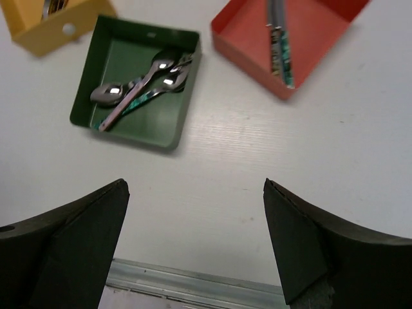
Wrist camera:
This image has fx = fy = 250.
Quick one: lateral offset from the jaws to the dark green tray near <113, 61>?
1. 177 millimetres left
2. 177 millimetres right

1.

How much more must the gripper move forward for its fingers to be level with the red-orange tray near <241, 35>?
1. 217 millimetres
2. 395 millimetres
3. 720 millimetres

2.

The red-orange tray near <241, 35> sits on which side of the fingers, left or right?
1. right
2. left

1.

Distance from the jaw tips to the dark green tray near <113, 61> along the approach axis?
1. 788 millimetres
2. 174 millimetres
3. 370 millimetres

3.

